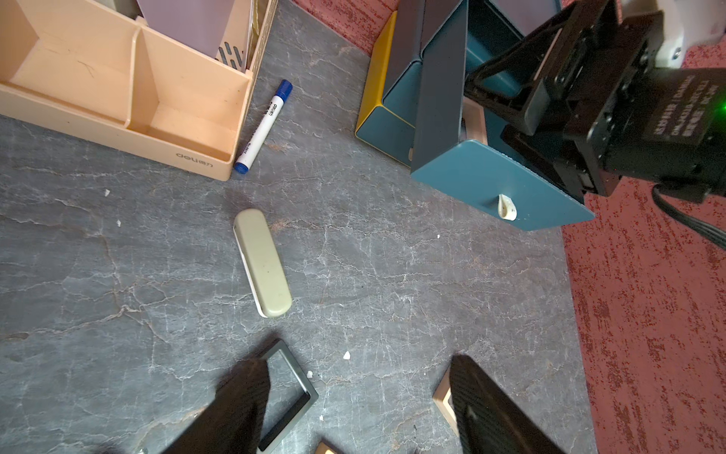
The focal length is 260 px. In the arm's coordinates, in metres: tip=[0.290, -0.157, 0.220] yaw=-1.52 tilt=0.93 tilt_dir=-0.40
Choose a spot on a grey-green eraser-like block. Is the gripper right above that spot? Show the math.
Grey-green eraser-like block: at (261, 261)
Spot straight below the gripper: (257, 338)
Error right in the image ≈ -0.011 m
Error up in the image ≈ 0.068 m
Image right, in the arm's axes = (cos(yaw), sin(yaw)) = (cos(-1.52), sin(-1.52)) = (0.051, -0.999)
Image up, in the arm's axes = (-sin(yaw), cos(yaw)) = (0.999, 0.051)
Move = error right * image right + error up * image up = -0.011 * (0.051, -0.999) + 0.068 * (0.999, 0.051) = (0.067, 0.014) m
Goal = tip + move = (0.290, -0.157) + (0.067, 0.014) = (0.357, -0.143) m
Distance to move = sqrt(0.067^2 + 0.014^2) = 0.068 m
Lined up (within 0.02 m)? 0.068 >= 0.02, so no
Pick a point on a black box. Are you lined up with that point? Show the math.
Black box: at (303, 381)
Spot straight below the gripper: (257, 338)
Error right in the image ≈ 0.047 m
Error up in the image ≈ -0.038 m
Image right, in the arm's axes = (cos(yaw), sin(yaw)) = (cos(-1.52), sin(-1.52)) = (0.051, -0.999)
Image up, in the arm's axes = (-sin(yaw), cos(yaw)) = (0.999, 0.051)
Move = error right * image right + error up * image up = 0.047 * (0.051, -0.999) + (-0.038) * (0.999, 0.051) = (-0.036, -0.049) m
Goal = tip + move = (0.290, -0.157) + (-0.036, -0.049) = (0.254, -0.206) m
Distance to move = sqrt((-0.036)^2 + (-0.049)^2) = 0.061 m
Lined up (within 0.02 m)? 0.061 >= 0.02, so no
